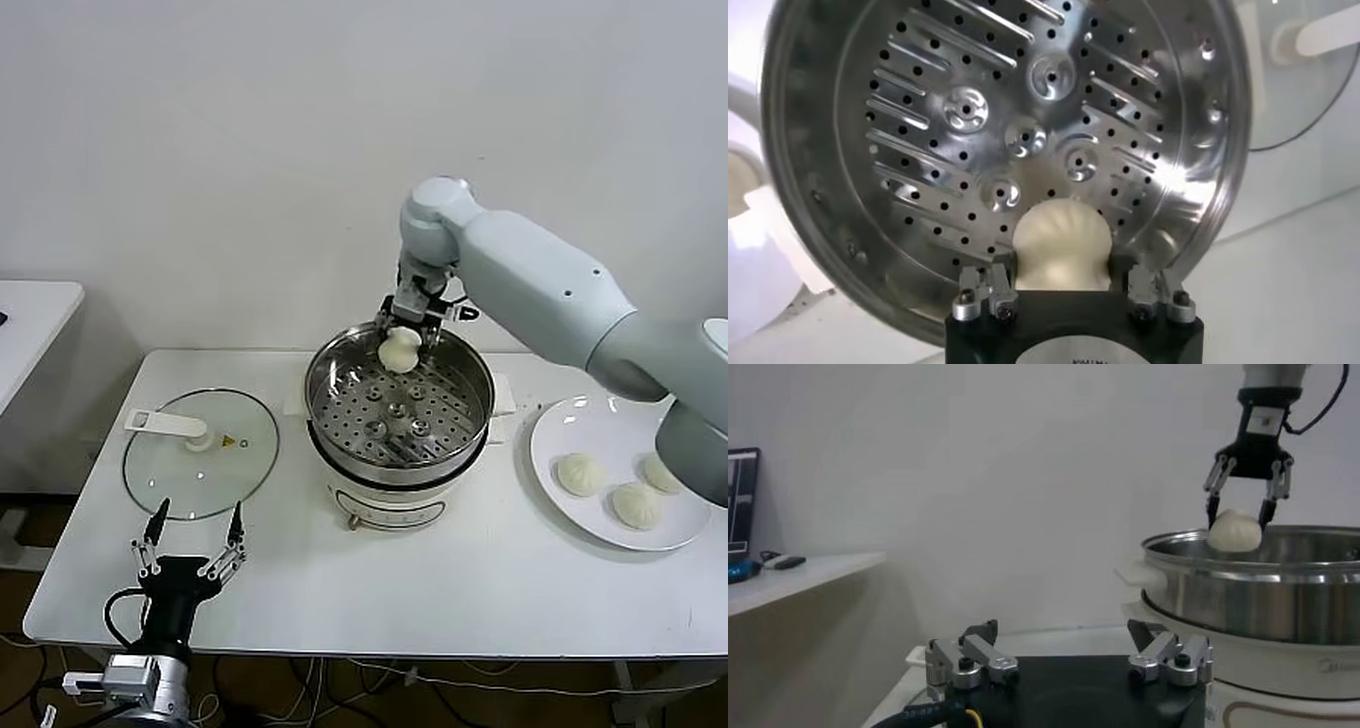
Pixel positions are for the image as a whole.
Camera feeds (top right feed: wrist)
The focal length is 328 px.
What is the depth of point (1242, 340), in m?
0.56
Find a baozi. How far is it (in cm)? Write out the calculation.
Position in the image: (1061, 246)
Endpoints: (1014, 244), (1111, 244)
Size in the image = 1111 - 1014 = 97 px
Physical size ≈ 7.0 cm
Distance = focal length * physical size / size in the image = 328 * 7.0 / 97 = 23.7 cm
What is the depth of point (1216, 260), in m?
0.51
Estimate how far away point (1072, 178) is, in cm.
28.6
